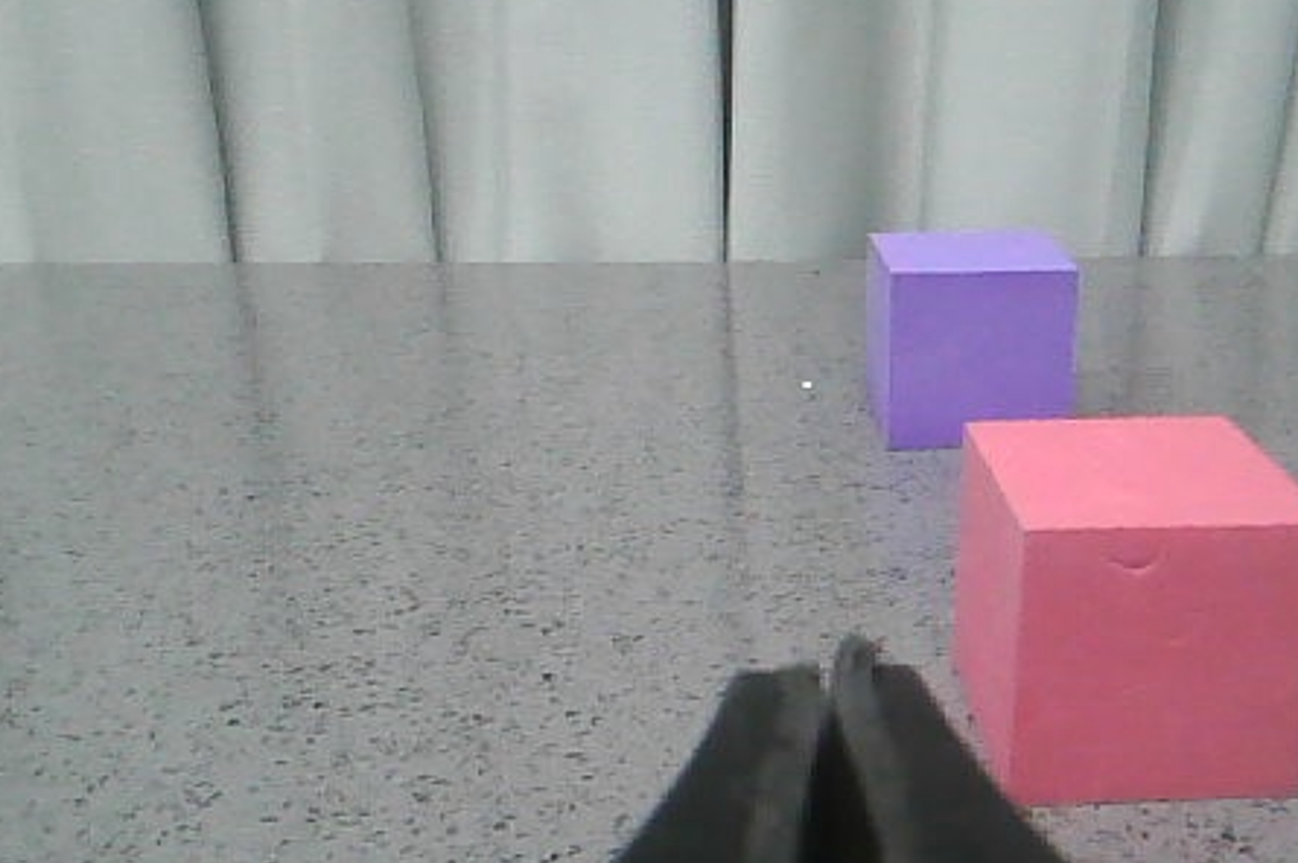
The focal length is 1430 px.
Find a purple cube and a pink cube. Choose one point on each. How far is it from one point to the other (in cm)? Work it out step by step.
Purple cube: pixel (972, 313), depth ≈ 45.5 cm
Pink cube: pixel (1147, 561), depth ≈ 26.8 cm
Offset across the image ≈ 6.3 cm
Depth offset = 45.5 - 26.8 = 18.7 cm
Total distance = sqrt(offset across the image^2 + depth offset^2) = sqrt(6.3^2 + 18.7^2) = 19.7 cm
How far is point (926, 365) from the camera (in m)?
0.460
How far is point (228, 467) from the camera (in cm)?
45.5
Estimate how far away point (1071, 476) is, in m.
0.289
